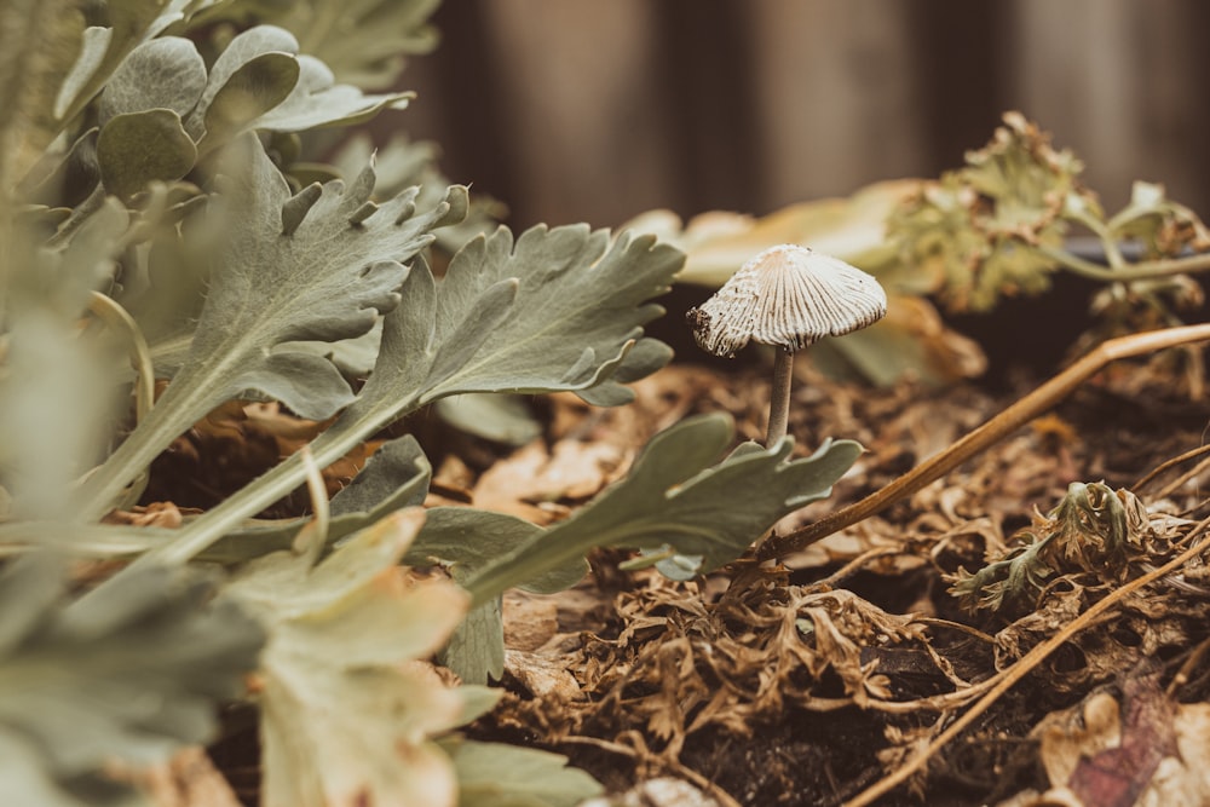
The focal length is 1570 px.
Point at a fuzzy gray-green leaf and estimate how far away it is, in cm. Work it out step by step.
Pixel: (680, 502)
Edge pixels: (466, 582), (858, 444)
Apparent size = √((858 − 466)² + (582 − 444)²) = 416 px
True size ≈ 4.2 cm
Depth = focal length × true size ÷ apparent size = 1570 × 4.2 ÷ 416 = 15.9 cm
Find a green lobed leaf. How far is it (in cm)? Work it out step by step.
Pixel: (485, 341)
Edge pixels: (166, 548), (667, 247)
Apparent size = √((667 − 166)² + (548 − 247)²) = 584 px
True size ≈ 6.6 cm
Depth = focal length × true size ÷ apparent size = 1570 × 6.6 ÷ 584 = 17.7 cm
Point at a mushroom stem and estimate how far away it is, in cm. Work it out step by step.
Pixel: (779, 397)
Edge pixels: (772, 447), (785, 349)
Apparent size = √((785 − 772)² + (447 − 349)²) = 99 px
True size ≈ 1.1 cm
Depth = focal length × true size ÷ apparent size = 1570 × 1.1 ÷ 99 = 17.4 cm
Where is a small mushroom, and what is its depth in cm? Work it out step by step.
Pixel: (787, 312)
Edge pixels: (702, 349), (871, 276)
Apparent size = √((871 − 702)² + (349 − 276)²) = 184 px
True size ≈ 2.0 cm
Depth = focal length × true size ÷ apparent size = 1570 × 2.0 ÷ 184 = 17.1 cm
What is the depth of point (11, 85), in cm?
13.8
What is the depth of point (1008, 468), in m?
0.233
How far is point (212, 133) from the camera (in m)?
0.182
